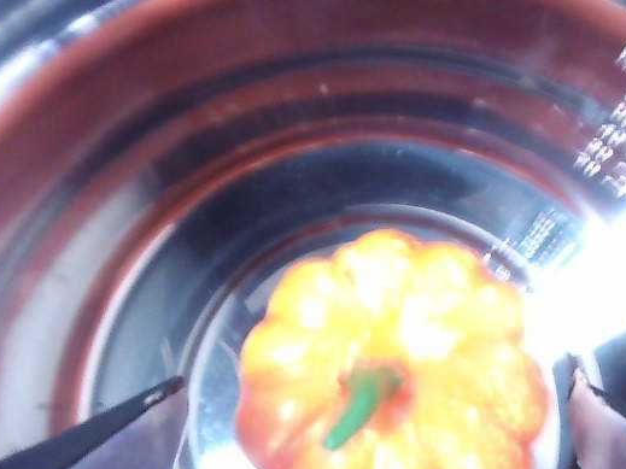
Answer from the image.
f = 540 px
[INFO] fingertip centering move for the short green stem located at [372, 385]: 0.2 cm to the left / 1.5 cm up.
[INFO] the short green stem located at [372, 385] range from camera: 10.9 cm.
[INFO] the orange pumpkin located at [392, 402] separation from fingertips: 1.8 cm.
